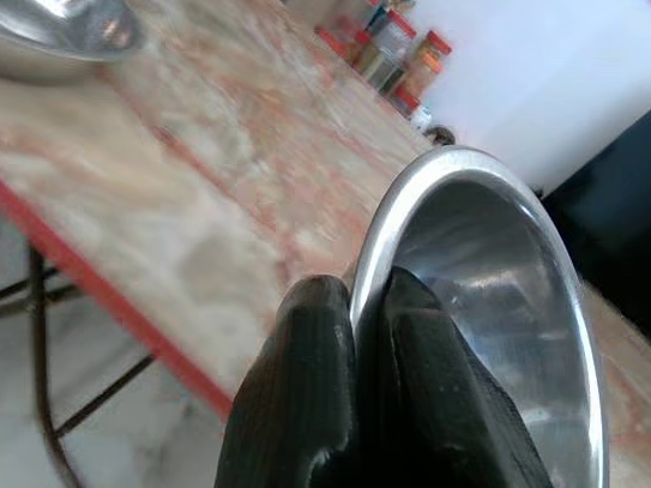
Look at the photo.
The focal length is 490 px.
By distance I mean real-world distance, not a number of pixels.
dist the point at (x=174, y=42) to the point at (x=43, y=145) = 10.6 in
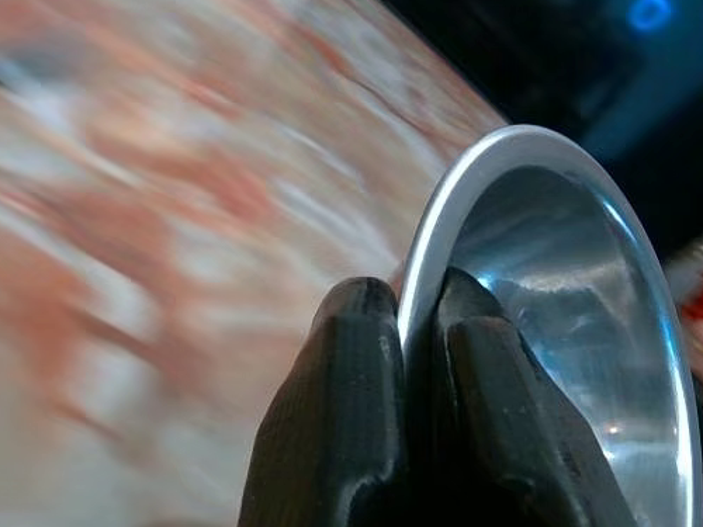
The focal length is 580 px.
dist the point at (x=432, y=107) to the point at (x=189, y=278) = 17.6 in
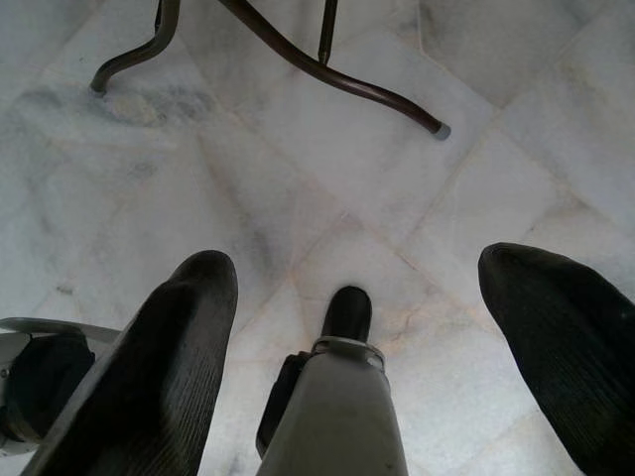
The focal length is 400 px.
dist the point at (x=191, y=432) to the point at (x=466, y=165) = 25.5 in
